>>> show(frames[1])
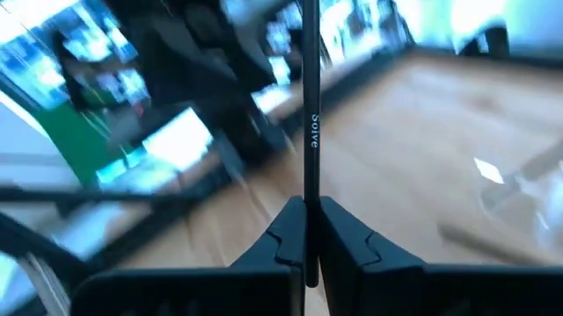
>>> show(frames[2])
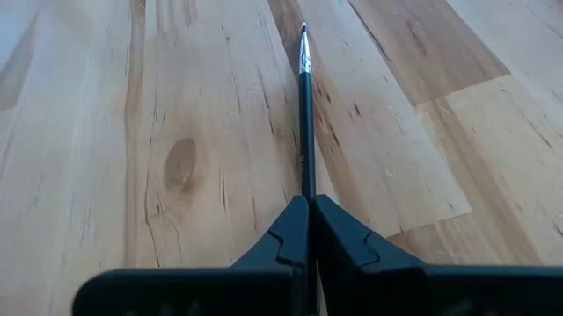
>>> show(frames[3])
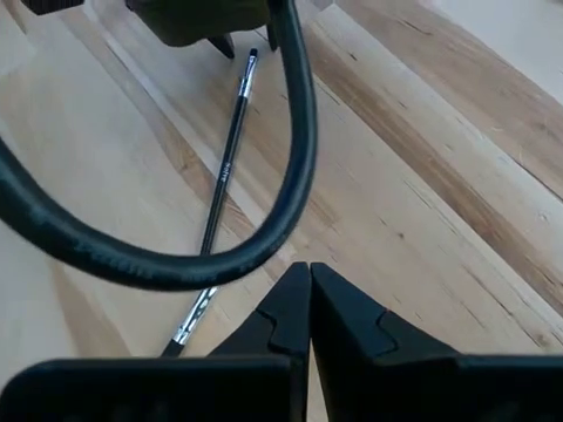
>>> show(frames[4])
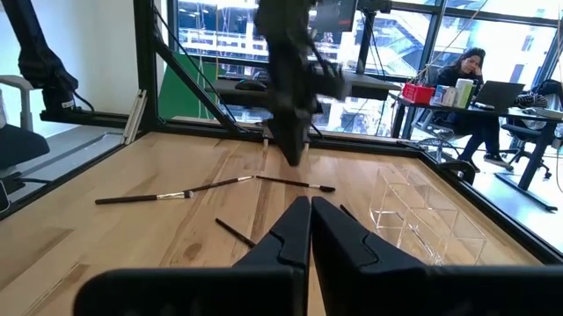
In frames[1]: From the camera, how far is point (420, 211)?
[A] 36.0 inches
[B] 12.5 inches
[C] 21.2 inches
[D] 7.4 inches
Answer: [B]
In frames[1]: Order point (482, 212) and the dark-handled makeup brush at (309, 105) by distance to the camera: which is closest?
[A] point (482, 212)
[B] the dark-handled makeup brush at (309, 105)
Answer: [B]
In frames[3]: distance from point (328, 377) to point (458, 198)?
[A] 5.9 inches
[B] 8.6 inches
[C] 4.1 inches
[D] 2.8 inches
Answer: [A]
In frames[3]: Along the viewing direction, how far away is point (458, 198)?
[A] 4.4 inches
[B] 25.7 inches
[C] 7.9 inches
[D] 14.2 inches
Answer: [C]
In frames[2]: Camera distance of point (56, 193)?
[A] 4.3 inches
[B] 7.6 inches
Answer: [A]
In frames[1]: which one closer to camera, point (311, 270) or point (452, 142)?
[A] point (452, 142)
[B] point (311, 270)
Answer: [B]
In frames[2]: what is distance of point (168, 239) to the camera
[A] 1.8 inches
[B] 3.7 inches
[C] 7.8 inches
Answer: [B]
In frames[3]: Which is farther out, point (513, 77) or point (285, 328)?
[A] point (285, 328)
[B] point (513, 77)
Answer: [B]
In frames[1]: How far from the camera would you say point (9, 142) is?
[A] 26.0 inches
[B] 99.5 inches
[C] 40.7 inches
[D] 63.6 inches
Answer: [B]
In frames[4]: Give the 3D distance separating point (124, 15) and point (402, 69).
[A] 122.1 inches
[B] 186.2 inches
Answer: [A]
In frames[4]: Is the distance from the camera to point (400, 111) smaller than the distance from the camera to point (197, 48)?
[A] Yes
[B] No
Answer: [A]
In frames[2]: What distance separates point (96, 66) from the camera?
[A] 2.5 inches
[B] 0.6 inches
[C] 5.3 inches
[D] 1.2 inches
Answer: [C]
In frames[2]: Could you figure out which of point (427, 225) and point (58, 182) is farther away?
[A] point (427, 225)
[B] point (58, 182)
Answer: [B]
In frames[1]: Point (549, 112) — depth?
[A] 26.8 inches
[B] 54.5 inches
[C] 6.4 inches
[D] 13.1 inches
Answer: [D]
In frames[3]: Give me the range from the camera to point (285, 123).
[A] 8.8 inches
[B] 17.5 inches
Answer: [A]
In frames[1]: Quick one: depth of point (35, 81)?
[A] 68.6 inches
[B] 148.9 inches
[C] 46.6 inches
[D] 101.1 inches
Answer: [D]
